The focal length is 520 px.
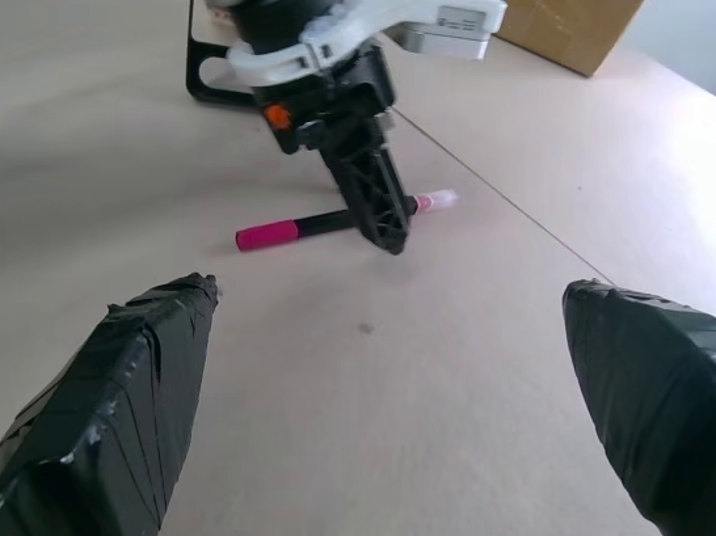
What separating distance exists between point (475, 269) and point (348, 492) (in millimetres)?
149

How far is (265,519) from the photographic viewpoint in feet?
0.614

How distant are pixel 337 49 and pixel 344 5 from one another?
2.0cm

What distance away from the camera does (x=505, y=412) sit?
0.246 m

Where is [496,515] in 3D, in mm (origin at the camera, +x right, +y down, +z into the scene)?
(56, 100, 213)

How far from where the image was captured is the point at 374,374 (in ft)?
0.783

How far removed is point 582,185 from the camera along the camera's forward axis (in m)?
0.387

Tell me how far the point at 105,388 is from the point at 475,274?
0.256 meters

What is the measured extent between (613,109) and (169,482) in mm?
516

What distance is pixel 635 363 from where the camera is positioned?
0.257ft

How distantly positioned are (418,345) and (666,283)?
19.2 centimetres

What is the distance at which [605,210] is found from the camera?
37.5 cm

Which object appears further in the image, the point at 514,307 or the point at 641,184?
the point at 641,184

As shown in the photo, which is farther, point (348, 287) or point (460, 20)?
point (348, 287)

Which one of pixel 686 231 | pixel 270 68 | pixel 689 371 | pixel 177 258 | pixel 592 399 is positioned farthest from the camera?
pixel 686 231

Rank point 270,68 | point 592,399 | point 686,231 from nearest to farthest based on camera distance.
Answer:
point 592,399
point 270,68
point 686,231

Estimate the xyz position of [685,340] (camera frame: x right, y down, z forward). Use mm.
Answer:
(43, 10, 70)

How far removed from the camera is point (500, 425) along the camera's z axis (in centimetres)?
24.0

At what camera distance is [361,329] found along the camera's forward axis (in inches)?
9.92

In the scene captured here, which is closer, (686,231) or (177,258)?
(177,258)

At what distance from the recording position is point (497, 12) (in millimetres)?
218

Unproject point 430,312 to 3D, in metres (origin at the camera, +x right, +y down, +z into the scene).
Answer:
(0.037, 0.023, 0.271)

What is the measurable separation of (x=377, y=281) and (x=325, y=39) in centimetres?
12.4
